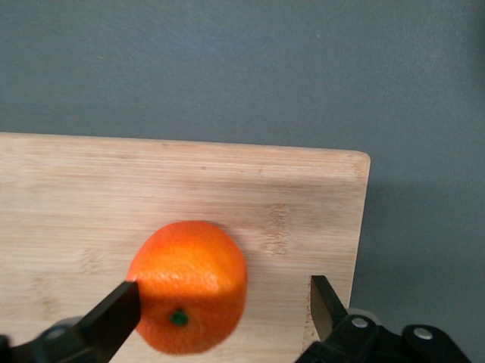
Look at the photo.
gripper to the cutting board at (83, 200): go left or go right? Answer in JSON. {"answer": "left"}
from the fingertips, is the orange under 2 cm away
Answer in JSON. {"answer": false}
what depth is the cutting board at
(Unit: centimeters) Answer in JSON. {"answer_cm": 18.8}
